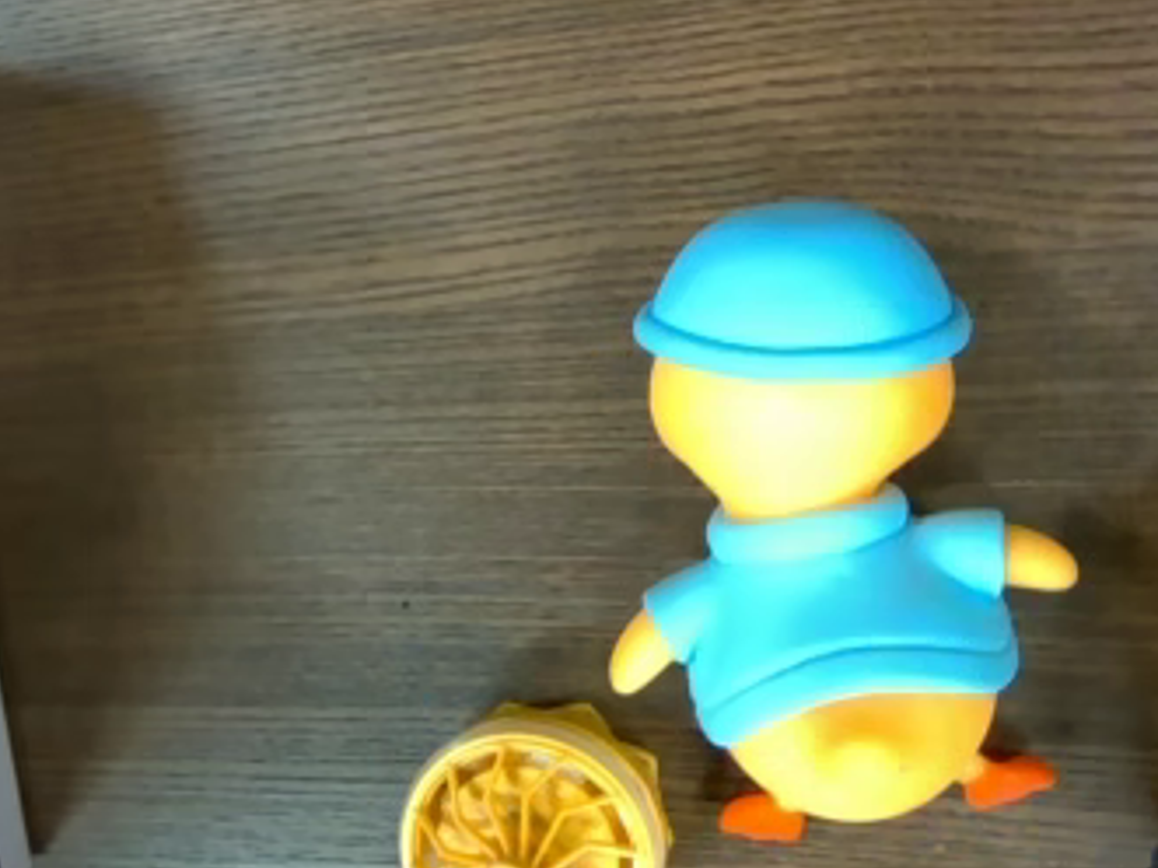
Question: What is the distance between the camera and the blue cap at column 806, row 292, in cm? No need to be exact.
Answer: 17

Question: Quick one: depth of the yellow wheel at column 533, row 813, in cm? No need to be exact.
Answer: 21

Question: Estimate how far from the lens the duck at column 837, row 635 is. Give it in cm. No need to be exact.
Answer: 18

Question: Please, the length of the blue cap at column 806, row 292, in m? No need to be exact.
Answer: 0.05

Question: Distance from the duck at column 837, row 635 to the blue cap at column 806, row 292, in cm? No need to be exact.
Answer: 5

